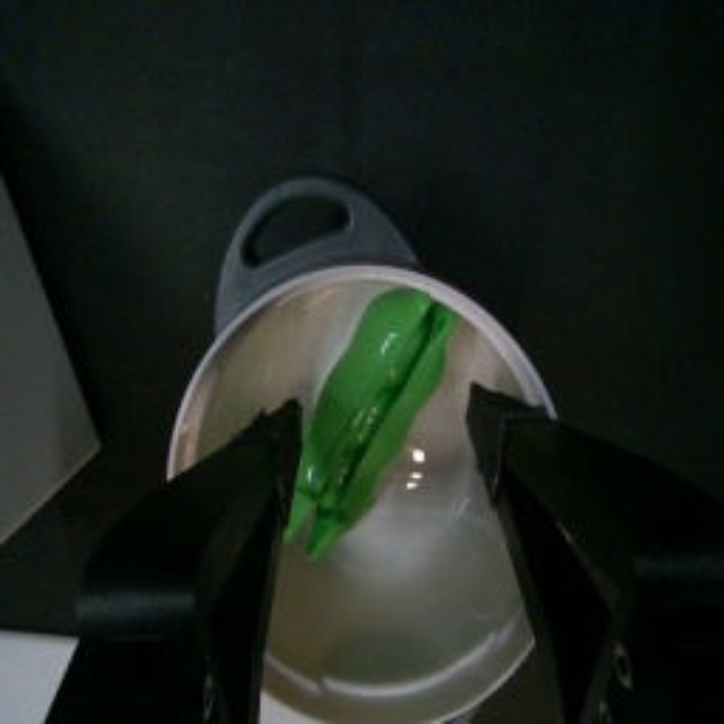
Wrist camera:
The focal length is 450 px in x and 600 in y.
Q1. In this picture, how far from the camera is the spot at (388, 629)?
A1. about 150 mm

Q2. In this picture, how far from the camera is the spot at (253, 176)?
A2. about 157 mm

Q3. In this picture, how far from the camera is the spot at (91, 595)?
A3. about 70 mm

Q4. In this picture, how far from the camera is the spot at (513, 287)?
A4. about 158 mm

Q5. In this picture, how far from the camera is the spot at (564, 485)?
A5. about 89 mm

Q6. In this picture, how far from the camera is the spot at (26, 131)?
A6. about 160 mm

